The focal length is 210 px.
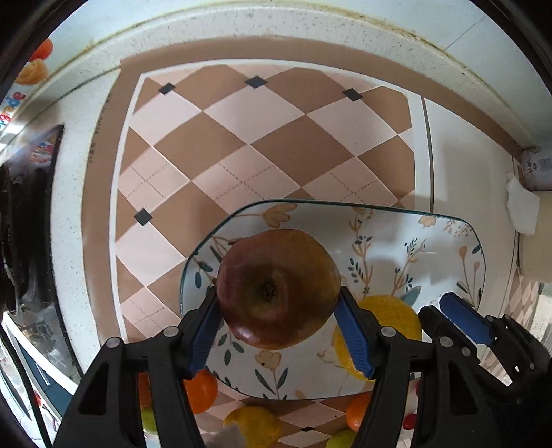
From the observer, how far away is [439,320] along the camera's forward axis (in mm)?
99

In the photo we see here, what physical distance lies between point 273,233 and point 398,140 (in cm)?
14.3

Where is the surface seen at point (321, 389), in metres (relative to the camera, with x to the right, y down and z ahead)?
(0.037, 0.133, 0.142)

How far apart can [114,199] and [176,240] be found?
7.7cm

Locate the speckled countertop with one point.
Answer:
[69,214]

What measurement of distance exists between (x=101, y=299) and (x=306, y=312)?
208 millimetres

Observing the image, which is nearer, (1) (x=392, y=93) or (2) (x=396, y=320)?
(2) (x=396, y=320)

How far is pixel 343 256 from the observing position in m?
0.147

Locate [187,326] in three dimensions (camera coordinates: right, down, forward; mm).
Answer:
(-38, 39, 77)

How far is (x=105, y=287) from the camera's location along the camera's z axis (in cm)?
15.3

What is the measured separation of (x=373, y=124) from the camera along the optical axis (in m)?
0.148

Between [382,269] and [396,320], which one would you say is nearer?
[396,320]

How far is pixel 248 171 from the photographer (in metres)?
0.149

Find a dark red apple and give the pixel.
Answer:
[278, 288]

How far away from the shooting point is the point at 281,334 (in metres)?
0.088

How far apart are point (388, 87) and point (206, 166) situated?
183mm

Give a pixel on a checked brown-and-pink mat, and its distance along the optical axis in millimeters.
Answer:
(262, 138), 147 millimeters

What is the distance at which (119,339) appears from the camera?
0.200 feet

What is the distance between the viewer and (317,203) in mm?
124
